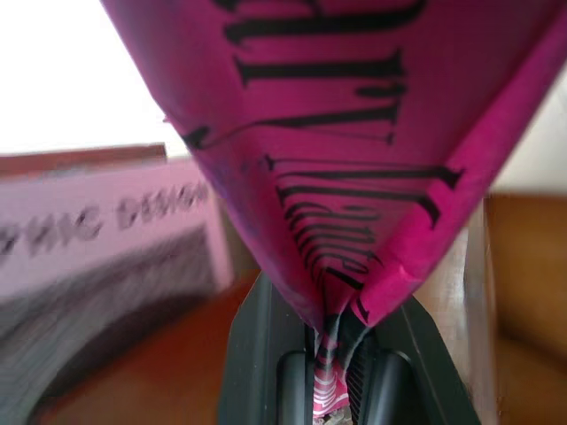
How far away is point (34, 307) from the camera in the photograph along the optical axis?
0.447 ft

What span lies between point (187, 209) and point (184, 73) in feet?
0.560

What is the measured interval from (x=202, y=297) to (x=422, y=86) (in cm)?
19.8

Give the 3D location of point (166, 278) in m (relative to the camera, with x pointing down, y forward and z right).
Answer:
(0.036, 0.190, -0.064)

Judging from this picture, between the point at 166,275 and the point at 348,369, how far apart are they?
0.140 meters

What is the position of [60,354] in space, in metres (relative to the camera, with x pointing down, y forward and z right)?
(0.059, 0.145, -0.093)

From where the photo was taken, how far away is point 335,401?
83 mm

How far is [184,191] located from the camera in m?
0.204

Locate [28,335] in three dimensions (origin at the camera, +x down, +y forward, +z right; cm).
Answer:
(4.8, 13.5, -9.9)

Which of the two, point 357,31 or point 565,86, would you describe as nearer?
point 357,31

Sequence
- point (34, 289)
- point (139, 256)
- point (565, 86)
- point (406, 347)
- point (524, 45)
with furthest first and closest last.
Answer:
point (565, 86) → point (139, 256) → point (34, 289) → point (406, 347) → point (524, 45)

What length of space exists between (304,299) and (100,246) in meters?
0.129

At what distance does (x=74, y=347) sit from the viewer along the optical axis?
0.491 feet

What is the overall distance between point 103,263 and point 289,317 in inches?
4.98

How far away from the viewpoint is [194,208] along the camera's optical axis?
211mm

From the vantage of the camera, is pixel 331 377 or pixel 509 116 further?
pixel 331 377

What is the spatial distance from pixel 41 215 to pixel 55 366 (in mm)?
63

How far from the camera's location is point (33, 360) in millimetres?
136

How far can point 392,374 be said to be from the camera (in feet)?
0.203

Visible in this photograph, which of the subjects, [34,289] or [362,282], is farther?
[34,289]

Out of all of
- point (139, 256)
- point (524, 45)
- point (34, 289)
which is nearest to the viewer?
point (524, 45)

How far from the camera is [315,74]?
4.3cm

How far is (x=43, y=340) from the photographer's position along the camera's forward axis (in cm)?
14.0
